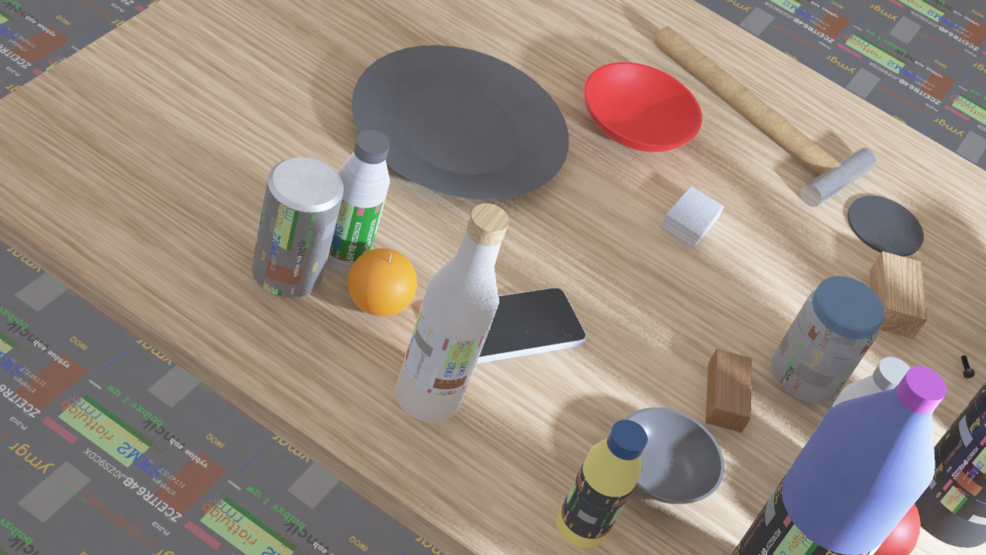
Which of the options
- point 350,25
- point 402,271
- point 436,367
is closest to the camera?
point 436,367

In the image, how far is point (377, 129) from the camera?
1.521 metres

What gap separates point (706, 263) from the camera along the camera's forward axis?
152.6 cm

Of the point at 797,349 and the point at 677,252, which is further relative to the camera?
the point at 677,252

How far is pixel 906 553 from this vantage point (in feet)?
4.200

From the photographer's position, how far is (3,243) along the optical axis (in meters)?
2.432

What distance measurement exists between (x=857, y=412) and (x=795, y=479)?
0.083m

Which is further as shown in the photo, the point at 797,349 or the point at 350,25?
the point at 350,25

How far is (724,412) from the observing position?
1368 millimetres

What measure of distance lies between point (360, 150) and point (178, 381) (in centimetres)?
113.3

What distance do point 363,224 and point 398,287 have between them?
2.67 inches

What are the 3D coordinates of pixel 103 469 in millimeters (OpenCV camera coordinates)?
(-572, 282, 2200)

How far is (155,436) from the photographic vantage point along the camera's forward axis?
7.412 ft

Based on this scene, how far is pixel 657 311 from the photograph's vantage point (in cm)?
146.4

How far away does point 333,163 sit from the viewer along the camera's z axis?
1.491 metres

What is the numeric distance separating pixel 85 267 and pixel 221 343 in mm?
142

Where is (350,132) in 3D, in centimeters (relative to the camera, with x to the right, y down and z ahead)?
(-14.5, -14.8, 152.7)
